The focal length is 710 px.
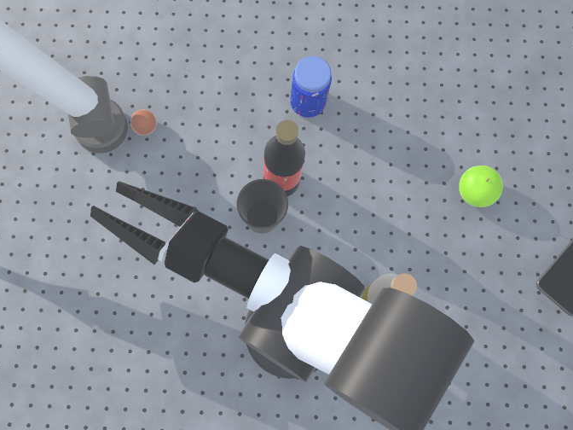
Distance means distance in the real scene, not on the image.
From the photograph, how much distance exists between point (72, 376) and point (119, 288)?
0.152 m

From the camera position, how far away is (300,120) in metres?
1.200

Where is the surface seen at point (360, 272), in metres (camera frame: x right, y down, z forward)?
(0.118, 0.092, 1.142)

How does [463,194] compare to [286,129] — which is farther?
[463,194]

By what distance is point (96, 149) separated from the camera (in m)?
1.151

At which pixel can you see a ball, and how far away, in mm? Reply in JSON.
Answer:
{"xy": [143, 122], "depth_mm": 1145}

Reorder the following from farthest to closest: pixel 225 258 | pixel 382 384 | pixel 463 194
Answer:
pixel 463 194
pixel 225 258
pixel 382 384

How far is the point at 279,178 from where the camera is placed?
41.97 inches

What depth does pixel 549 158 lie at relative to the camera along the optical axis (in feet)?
3.941

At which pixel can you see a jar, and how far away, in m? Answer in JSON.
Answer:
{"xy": [310, 86], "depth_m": 1.089}

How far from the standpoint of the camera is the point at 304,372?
896mm

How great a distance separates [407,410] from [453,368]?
0.216 ft

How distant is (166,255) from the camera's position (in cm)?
94.3

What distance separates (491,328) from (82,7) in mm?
876

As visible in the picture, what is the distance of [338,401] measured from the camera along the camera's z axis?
109.3cm

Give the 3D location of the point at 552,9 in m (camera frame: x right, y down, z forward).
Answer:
(0.464, -0.359, 1.267)

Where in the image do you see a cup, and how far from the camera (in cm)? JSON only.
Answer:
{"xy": [262, 205], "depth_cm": 115.8}

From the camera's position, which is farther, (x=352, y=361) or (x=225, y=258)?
(x=225, y=258)

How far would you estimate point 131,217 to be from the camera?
1149mm

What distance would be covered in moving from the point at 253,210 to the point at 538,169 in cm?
47.6
